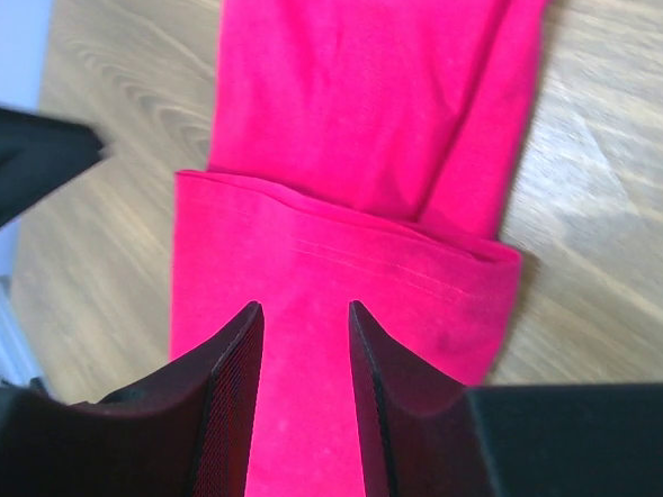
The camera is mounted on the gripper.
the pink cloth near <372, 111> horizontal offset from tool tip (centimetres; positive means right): 3
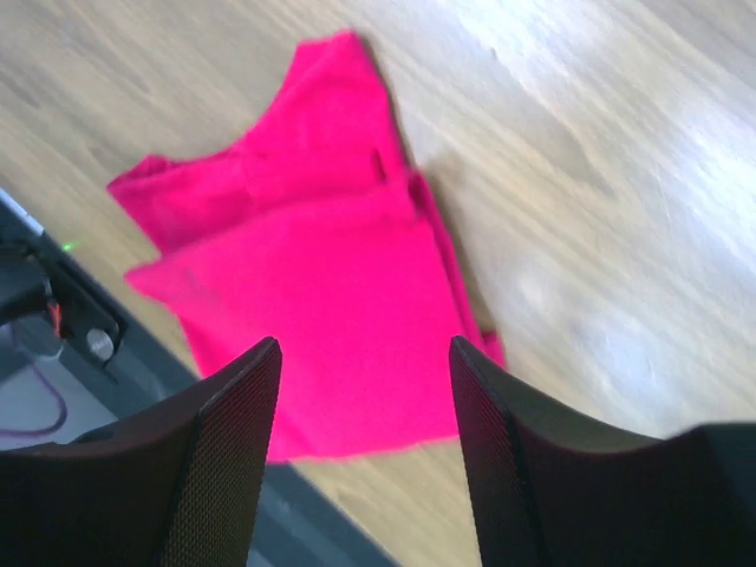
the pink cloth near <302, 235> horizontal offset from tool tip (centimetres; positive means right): -4
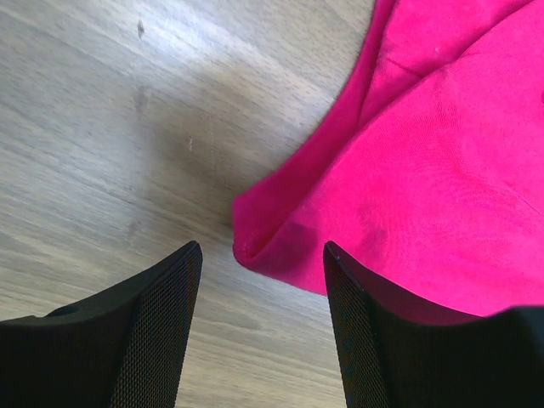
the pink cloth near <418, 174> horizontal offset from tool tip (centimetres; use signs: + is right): 8
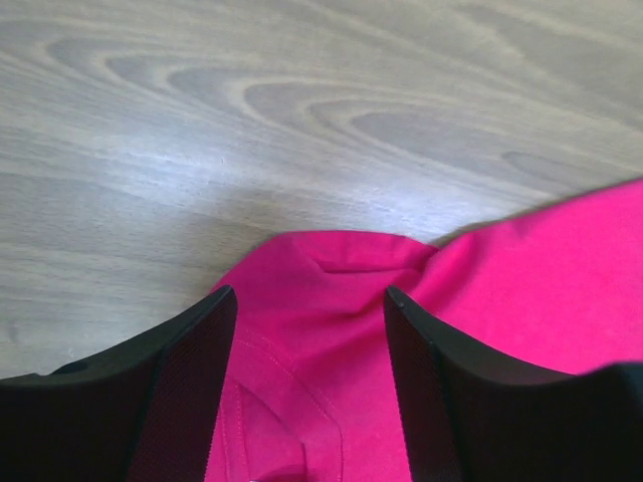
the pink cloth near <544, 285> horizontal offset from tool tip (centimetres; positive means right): 14
